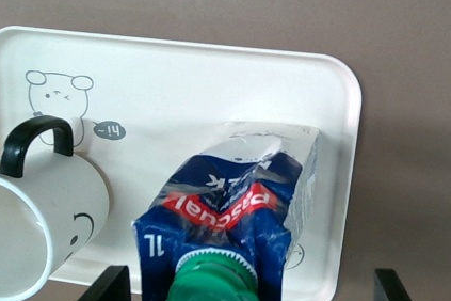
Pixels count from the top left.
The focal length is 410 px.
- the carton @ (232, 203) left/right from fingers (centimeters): 1.1 left
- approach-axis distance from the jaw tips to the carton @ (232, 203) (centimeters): 2.4
